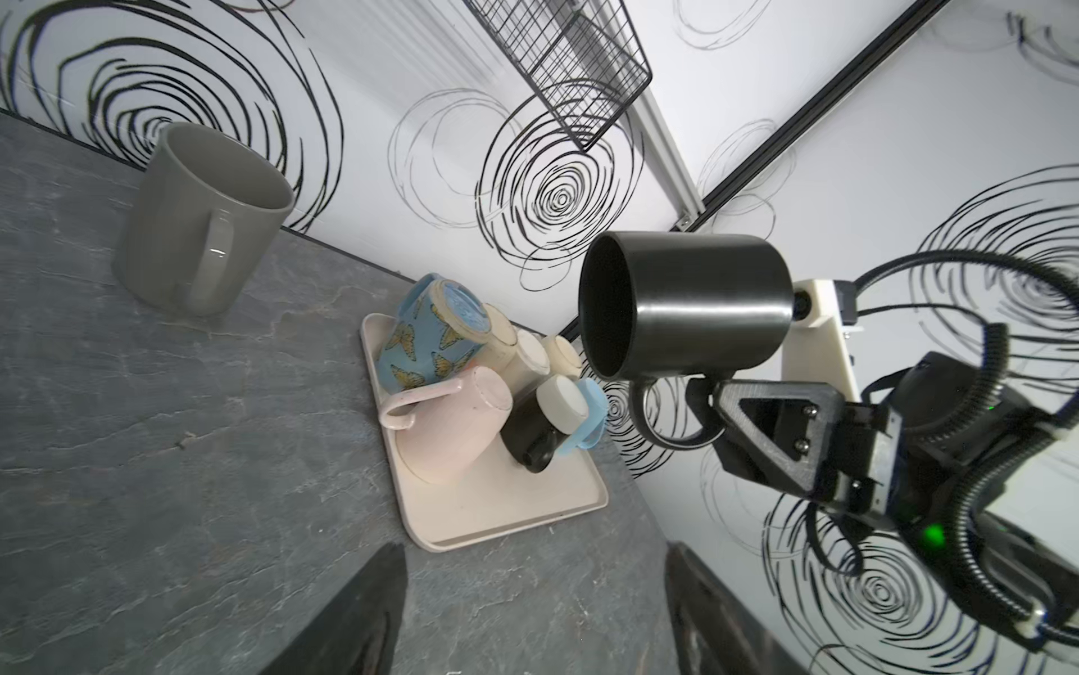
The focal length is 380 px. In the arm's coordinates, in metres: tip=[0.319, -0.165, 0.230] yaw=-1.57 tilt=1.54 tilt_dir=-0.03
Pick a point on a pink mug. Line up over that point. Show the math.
Pink mug: at (461, 427)
Where the gripper would land: below the image
Offset right in the image ~ 0.055 m
Offset up in the image ~ 0.217 m
Image right, in the arm's axes = (cos(yaw), sin(yaw)) = (cos(-1.57), sin(-1.57)) = (0.001, -1.000)
Image up, in the arm's axes = (-sin(yaw), cos(yaw)) = (1.000, 0.001)
Move = offset right * image right + offset up * image up = 0.055 * (0.001, -1.000) + 0.217 * (1.000, 0.001) = (0.217, -0.055) m
New position = tip + move = (0.319, -0.165) + (0.217, -0.055) = (0.536, -0.220) m
Length of the move = sqrt(0.217**2 + (-0.055)**2) = 0.224 m
Already lined up (within 0.02 m)? 0.224 >= 0.02, so no
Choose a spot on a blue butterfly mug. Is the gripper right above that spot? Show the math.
Blue butterfly mug: at (432, 334)
Where the gripper would land: below the image
Offset right in the image ~ -0.010 m
Offset up in the image ~ 0.279 m
Image right, in the arm's axes = (cos(yaw), sin(yaw)) = (cos(-1.57), sin(-1.57)) = (0.001, -1.000)
Image up, in the arm's axes = (-sin(yaw), cos(yaw)) = (1.000, 0.001)
Move = offset right * image right + offset up * image up = -0.010 * (0.001, -1.000) + 0.279 * (1.000, 0.001) = (0.279, 0.010) m
New position = tip + move = (0.319, -0.165) + (0.279, 0.010) = (0.598, -0.155) m
Length of the move = sqrt(0.279**2 + 0.010**2) = 0.279 m
Lined up (within 0.02 m)? 0.279 >= 0.02, so no
